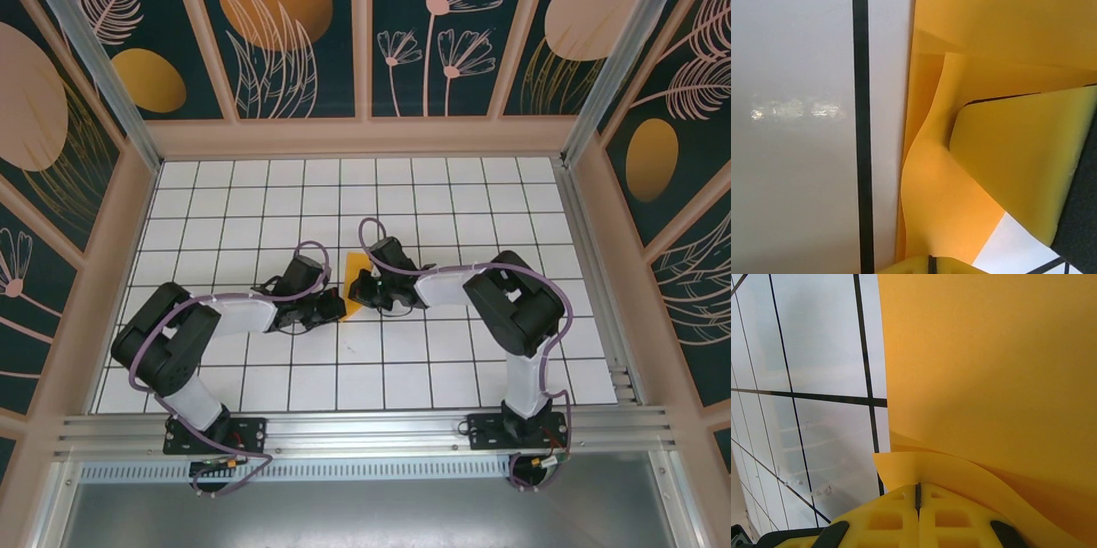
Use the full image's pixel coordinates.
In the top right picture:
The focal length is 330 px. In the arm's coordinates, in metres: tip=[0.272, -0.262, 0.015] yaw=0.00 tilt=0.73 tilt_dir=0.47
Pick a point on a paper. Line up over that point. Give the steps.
Paper: at (996, 25)
Spot straight below the gripper: (919, 265)
Gap right in the image ≈ 0.029 m
Gap up in the image ≈ 0.072 m
Image right, in the arm's axes = (cos(yaw), sin(yaw)) = (cos(0.00), sin(0.00)) = (1.000, 0.000)
Image up, in the arm's axes = (-sin(yaw), cos(yaw)) = (0.000, 1.000)
Move = gap right · image right + gap up · image up = 0.029 · (1.000, 0.000) + 0.072 · (0.000, 1.000) = (0.029, 0.072) m
Target = tip + move = (0.272, -0.262) + (0.029, 0.072) = (0.301, -0.190) m
Length of the move = √(0.029² + 0.072²) = 0.078 m
Lined up before moving (within 0.02 m)? 0.078 ≥ 0.02, so no
